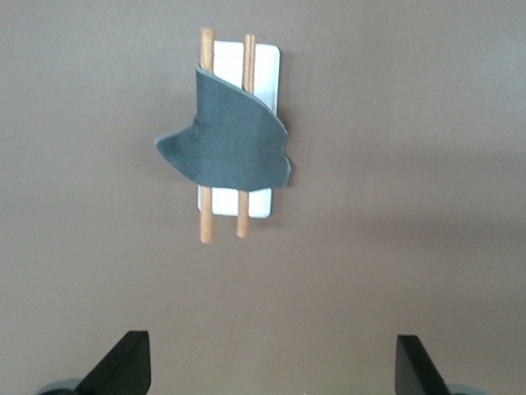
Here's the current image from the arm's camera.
Would lining up on the towel at (226, 138) mean heading right? True or false?
Answer: false
Determine, in the wrist camera frame, whether the TCP must shift up or down to point straight at the towel at (226, 138).
Answer: up
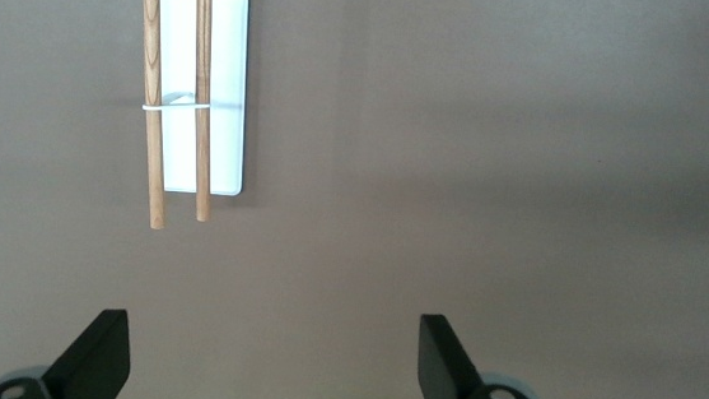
Would lining up on the rack at (199, 93) mean heading right? True or false?
Answer: false
Determine, in the wrist camera frame, whether the TCP must shift up or down to point straight at the rack at (199, 93).
Answer: up
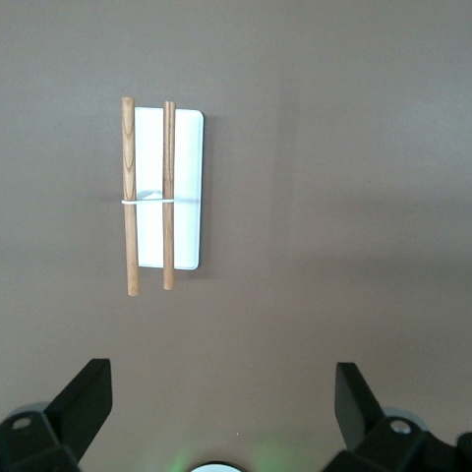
Would lining up on the rack at (167, 193) mean heading right? True or false?
Answer: false
Determine, in the wrist camera frame, whether the TCP must shift up or down to point straight at the rack at (167, 193).
Answer: up
